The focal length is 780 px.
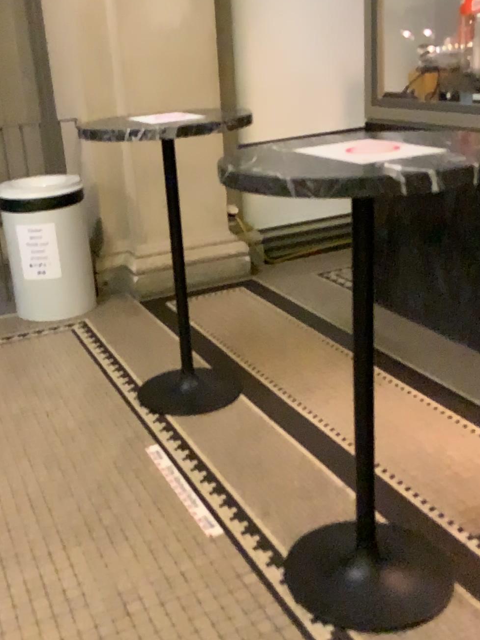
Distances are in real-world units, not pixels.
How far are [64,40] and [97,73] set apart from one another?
0.48 meters

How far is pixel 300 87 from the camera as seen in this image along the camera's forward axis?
4832 millimetres

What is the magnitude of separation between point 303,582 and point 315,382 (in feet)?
4.09

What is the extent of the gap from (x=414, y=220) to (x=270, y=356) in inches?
37.3

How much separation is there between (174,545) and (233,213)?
8.78ft

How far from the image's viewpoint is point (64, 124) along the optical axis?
15.6 feet

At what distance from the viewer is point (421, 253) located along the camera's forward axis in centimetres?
366

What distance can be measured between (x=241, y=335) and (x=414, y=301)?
85 centimetres

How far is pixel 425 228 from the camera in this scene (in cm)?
360

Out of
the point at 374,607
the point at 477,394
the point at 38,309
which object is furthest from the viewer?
the point at 38,309

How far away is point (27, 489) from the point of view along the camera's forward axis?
2.56 meters

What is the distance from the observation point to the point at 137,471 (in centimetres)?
263

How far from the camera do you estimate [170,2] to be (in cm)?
409

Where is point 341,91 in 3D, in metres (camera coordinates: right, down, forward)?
(0.65, -1.47, 4.98)

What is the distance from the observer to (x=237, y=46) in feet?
15.0

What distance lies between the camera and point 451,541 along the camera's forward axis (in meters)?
2.19

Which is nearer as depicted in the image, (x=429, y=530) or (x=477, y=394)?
(x=429, y=530)

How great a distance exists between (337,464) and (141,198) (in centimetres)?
229

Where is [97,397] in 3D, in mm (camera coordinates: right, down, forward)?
(-589, 321, 3190)

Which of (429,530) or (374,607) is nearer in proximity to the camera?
(374,607)

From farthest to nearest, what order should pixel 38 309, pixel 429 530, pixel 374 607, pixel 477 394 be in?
1. pixel 38 309
2. pixel 477 394
3. pixel 429 530
4. pixel 374 607

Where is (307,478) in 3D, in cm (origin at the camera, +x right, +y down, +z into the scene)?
(22, 51, 253)
